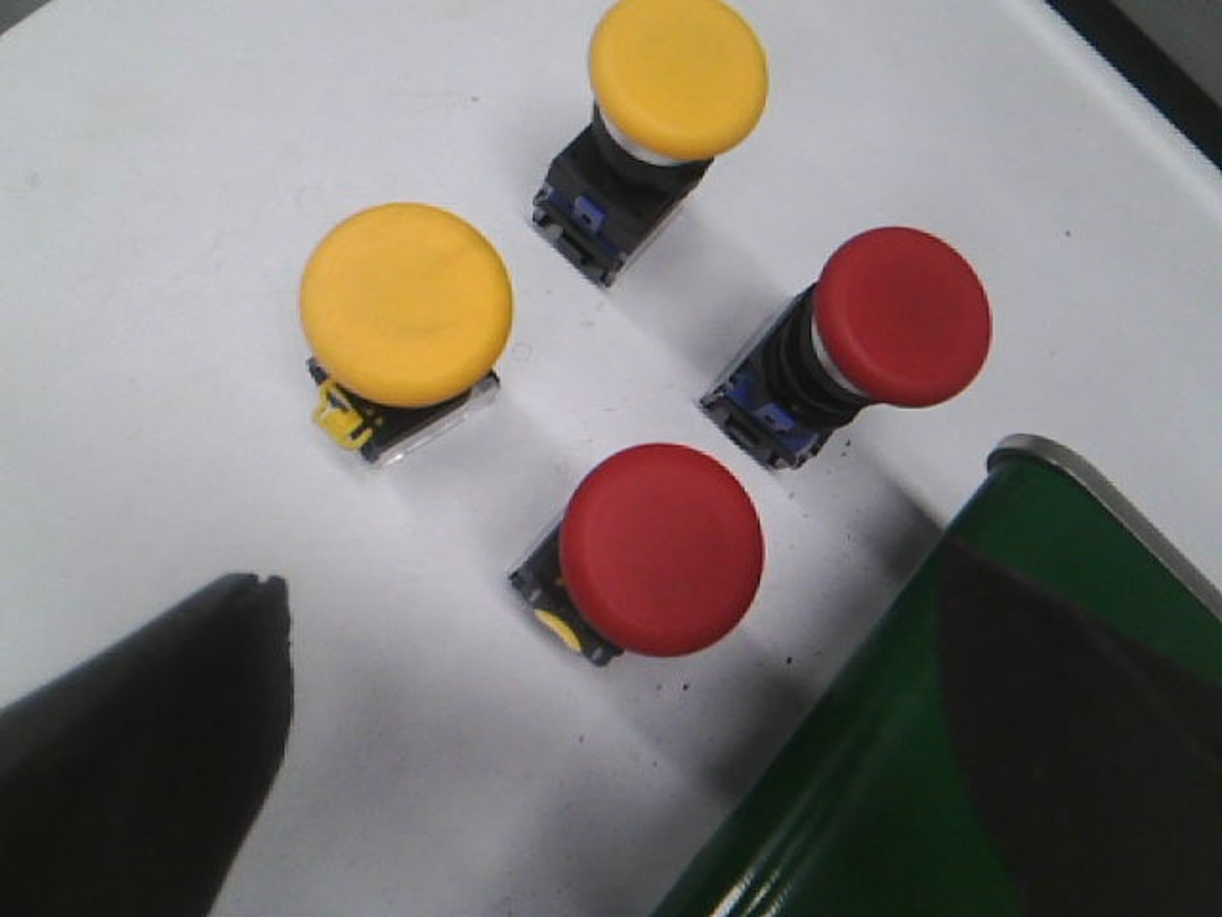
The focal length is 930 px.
### Using screen coordinates where y increases downward, is the dy needed to move a cursor from the red button near (659, 530) to the yellow button near (405, 287) negative or positive?
negative

### If this photo were printed on thin paper and held up to a light, would the red button near (659, 530) look to the right or left of the yellow button near (405, 287) when seen from the front?
right

### A person stands in front of the camera, facing it. Which of their hands, left or right, is nearer to the yellow button near (405, 287)?
right

